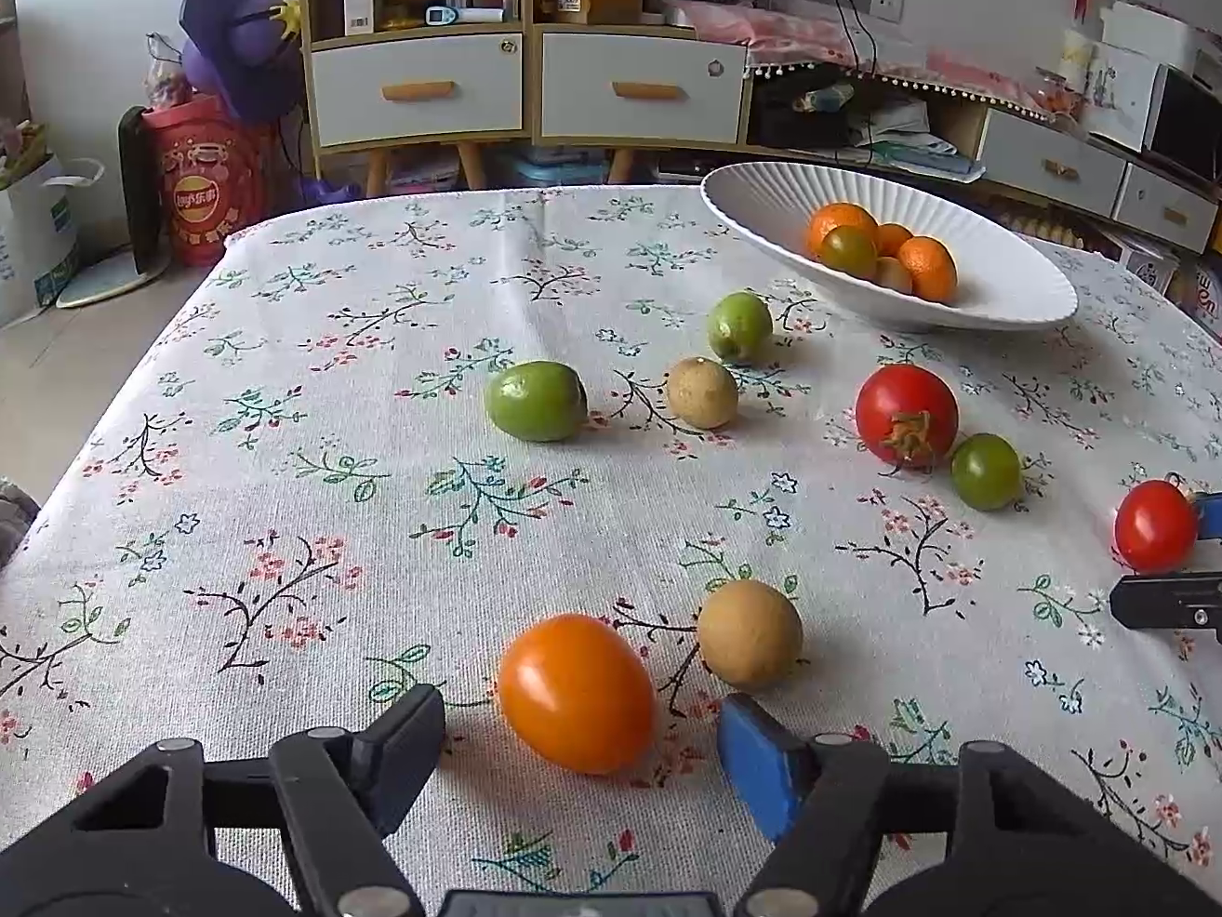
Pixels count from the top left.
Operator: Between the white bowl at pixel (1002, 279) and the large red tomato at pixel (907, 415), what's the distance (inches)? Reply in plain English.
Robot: As the crow flies, the white bowl at pixel (1002, 279) to the large red tomato at pixel (907, 415) is 8 in.
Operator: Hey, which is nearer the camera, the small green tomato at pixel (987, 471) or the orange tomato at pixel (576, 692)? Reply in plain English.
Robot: Weighing the small green tomato at pixel (987, 471) against the orange tomato at pixel (576, 692) for camera distance, the nearer is the orange tomato.
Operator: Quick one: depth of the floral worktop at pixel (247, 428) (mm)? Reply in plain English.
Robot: In camera coordinates, the floral worktop at pixel (247, 428) has a depth of 240 mm.
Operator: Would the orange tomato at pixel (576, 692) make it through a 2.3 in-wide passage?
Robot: Yes.
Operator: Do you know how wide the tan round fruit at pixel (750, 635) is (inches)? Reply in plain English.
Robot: A gripper closing on the tan round fruit at pixel (750, 635) needs an opening of about 1 in.
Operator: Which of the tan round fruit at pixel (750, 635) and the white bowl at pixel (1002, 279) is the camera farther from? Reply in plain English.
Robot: Out of the tan round fruit at pixel (750, 635) and the white bowl at pixel (1002, 279), the one further from the camera is the white bowl.
